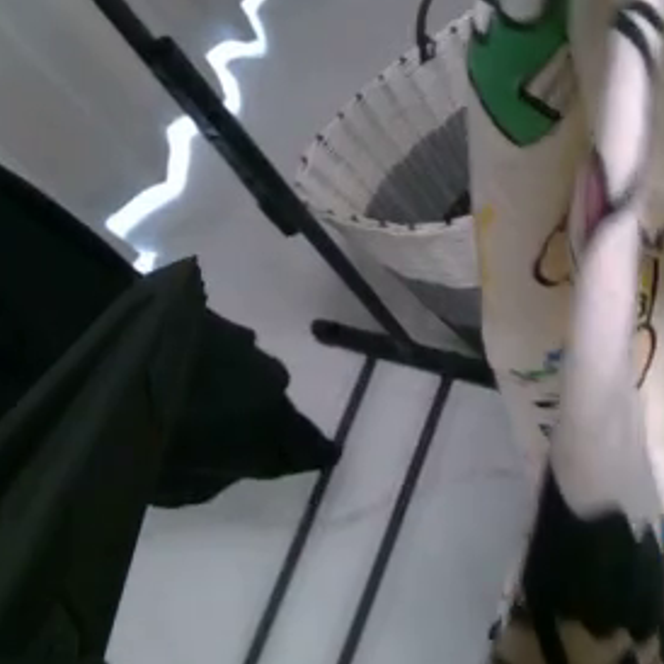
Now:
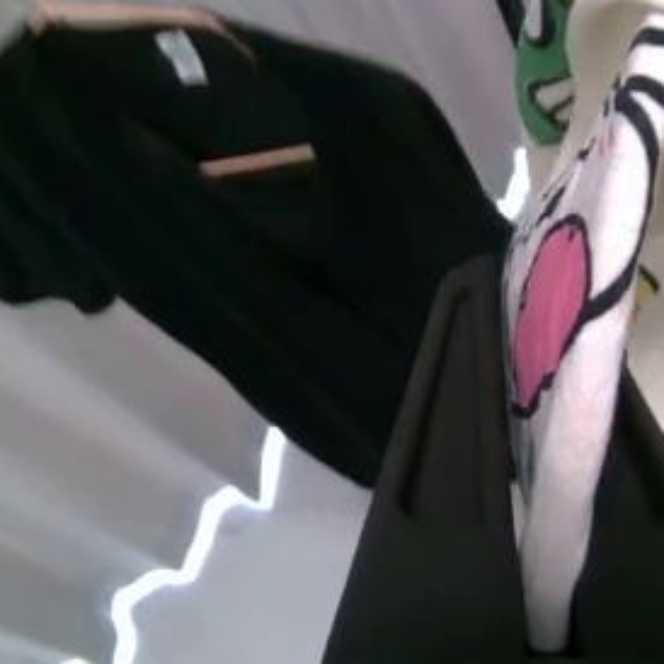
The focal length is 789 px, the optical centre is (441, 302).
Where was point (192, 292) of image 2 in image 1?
out of view
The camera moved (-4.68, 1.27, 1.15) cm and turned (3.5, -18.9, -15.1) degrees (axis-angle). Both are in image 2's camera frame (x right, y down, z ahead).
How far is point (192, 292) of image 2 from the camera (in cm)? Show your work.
In image 1: out of view, so can't triangulate
Estimated depth ≈ 60.9 cm
